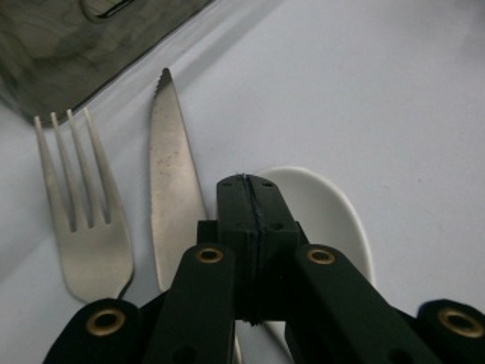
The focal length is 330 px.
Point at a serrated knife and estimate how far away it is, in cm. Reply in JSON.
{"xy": [170, 174], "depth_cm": 12.7}
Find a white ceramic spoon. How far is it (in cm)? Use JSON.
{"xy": [337, 220], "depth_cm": 11.6}
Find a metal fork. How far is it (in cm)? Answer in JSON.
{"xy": [82, 228], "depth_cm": 11.4}
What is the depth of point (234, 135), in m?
0.144
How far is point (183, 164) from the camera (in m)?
0.130
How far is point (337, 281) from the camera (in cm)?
6.2
